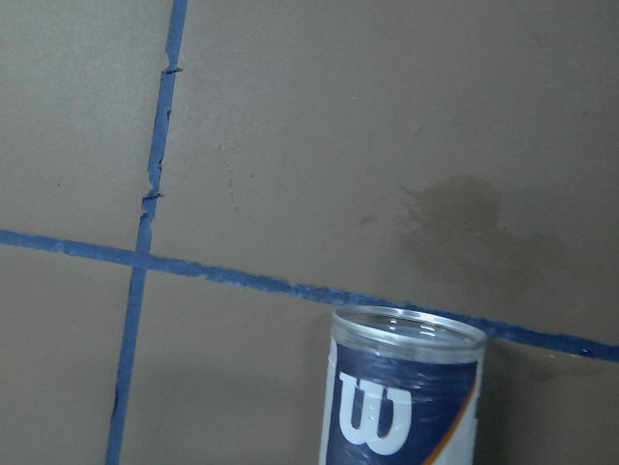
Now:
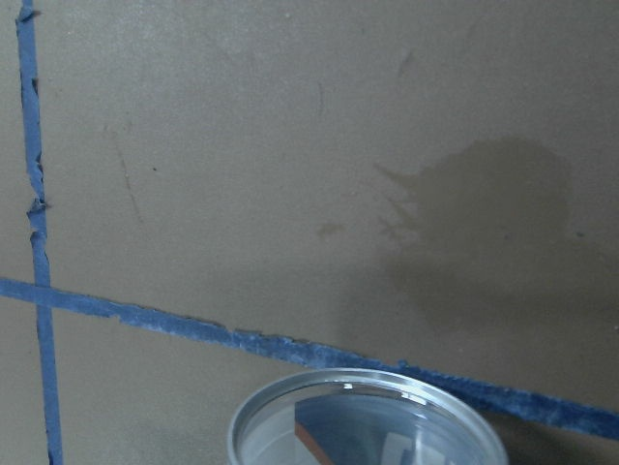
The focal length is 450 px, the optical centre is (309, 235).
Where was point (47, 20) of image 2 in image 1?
[187, 76]
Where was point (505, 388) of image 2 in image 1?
[465, 316]
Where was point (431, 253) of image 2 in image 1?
[427, 235]
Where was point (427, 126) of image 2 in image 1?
[428, 165]
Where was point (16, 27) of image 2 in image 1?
[161, 76]
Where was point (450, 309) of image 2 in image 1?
[436, 268]
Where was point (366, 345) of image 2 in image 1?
[384, 292]
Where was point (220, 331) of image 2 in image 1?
[284, 285]
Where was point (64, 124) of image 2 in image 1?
[186, 142]
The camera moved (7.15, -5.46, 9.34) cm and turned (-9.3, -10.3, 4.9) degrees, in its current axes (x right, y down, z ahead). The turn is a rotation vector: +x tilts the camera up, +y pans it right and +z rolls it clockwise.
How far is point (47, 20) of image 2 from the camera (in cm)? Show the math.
Same point in image 1: (187, 76)
Lens distortion: small
Without the rotation = (187, 76) rotated by (9.3, 10.3, -4.9) degrees = (249, 4)
Disparity in x = 249 − 47 = 202 px
Pixels from centre = 249 − 309 = -60 px
Depth = (focal length × move right − pixels from centre × move ahead) ÷ disparity = (450 × 7.15 − (-60) × 9.34) ÷ 202 = (3217.5 − (-560.4)) ÷ 202 = 3777.9 ÷ 202 = 18.7 cm
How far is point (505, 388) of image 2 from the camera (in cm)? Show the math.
Same point in image 1: (465, 316)
Lens distortion: small
Without the rotation = (465, 316) rotated by (9.3, 10.3, -4.9) degrees = (564, 228)
Disparity in y = 228 − 388 = -160 px
Pixels from centre = 228 − 235 = -7 px
Depth = (focal length × move down − pixels from centre × move ahead) ÷ disparity = (450 × (-5.46) − (-7) × 9.34) ÷ (-160) = (-2457 − (-65.38)) ÷ (-160) = -2391.62 ÷ (-160) = 14.9 cm
